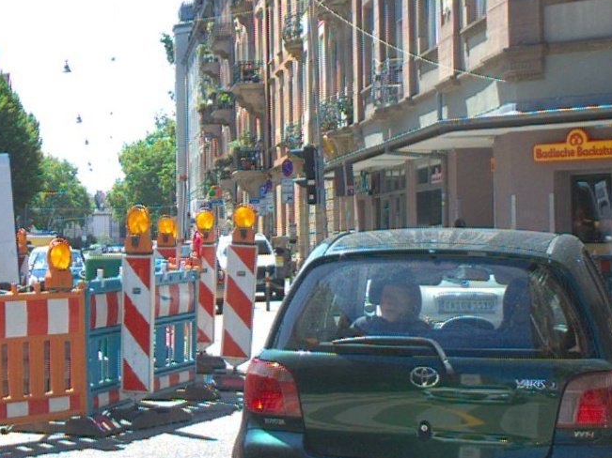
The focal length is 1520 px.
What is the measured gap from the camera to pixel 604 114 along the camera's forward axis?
23081 millimetres

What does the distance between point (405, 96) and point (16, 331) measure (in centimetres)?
2319

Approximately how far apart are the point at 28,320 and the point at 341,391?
5.80 metres

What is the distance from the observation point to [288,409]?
232 inches

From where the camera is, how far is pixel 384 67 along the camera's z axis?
34796mm

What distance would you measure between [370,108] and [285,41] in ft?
43.3

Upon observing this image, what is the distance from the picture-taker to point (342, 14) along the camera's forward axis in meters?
42.9

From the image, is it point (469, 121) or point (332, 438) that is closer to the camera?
point (332, 438)

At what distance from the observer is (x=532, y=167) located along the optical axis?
2503 centimetres

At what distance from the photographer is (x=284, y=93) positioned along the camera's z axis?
59.3 meters

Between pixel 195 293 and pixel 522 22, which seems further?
pixel 522 22

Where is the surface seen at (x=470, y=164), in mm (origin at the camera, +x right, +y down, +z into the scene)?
(3102, -1161, 29225)

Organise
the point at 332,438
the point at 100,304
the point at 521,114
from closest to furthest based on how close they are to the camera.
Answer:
the point at 332,438, the point at 100,304, the point at 521,114

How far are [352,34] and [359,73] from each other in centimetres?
286

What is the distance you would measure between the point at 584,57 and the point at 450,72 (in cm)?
488

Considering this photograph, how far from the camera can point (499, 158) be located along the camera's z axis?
85.3 ft

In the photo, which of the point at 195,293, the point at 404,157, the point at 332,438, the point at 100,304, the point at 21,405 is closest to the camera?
the point at 332,438

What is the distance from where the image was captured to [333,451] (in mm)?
5860

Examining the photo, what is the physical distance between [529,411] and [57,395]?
6.22 metres

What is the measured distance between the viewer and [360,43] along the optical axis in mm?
40318

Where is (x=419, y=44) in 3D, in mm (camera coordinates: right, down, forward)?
(2417, -3782, 32947)

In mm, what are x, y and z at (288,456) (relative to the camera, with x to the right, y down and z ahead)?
(-70, 826, 5802)
